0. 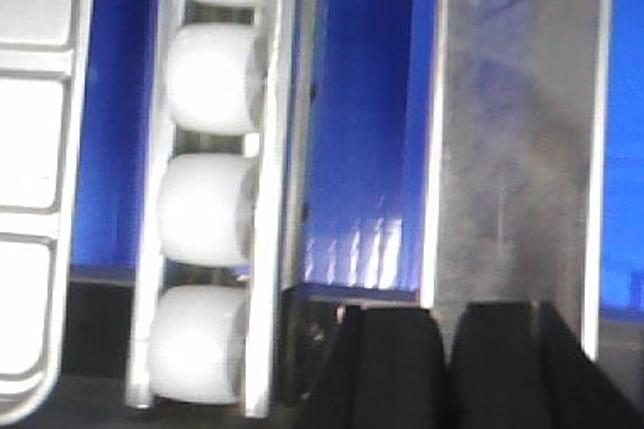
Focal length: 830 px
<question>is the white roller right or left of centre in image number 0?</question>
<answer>Left.</answer>
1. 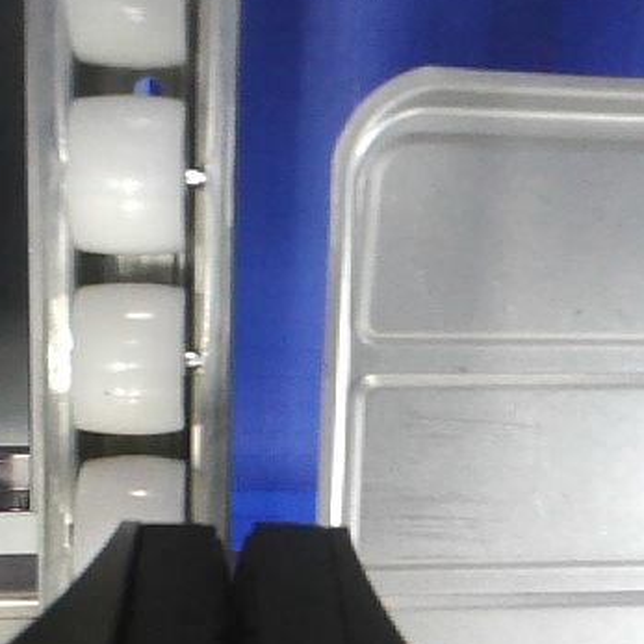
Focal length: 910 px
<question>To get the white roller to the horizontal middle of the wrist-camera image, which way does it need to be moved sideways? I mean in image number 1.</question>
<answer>Right.</answer>
